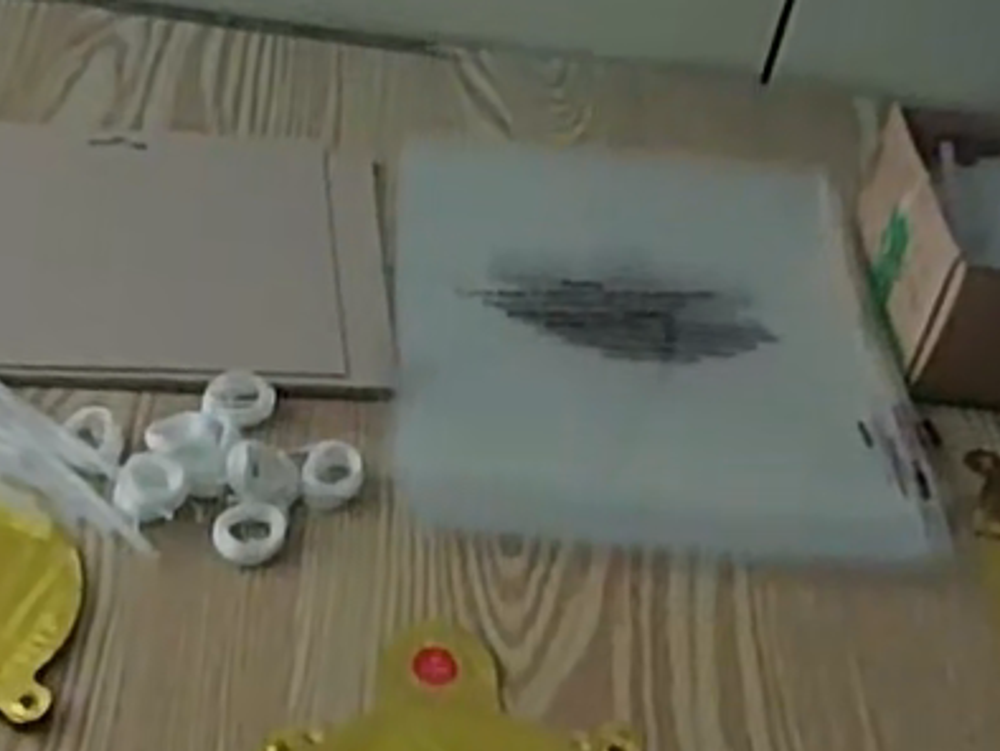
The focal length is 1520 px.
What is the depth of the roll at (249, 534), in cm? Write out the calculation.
Endpoints: (211, 534), (286, 534)
True size ≈ 2.7 cm
Size in the image = 286 - 211 = 75 px
Depth = focal length * true size / size in the image = 1520 * 2.7 / 75 = 54.7 cm
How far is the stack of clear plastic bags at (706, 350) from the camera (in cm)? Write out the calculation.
Endpoints: (393, 456), (927, 456)
True size ≈ 22.6 cm
Size in the image = 927 - 393 = 534 px
Depth = focal length * true size / size in the image = 1520 * 22.6 / 534 = 64.3 cm
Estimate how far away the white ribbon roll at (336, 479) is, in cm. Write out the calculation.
Endpoints: (330, 439), (330, 509)
True size ≈ 2.6 cm
Size in the image = 509 - 439 = 70 px
Depth = focal length * true size / size in the image = 1520 * 2.6 / 70 = 56.5 cm
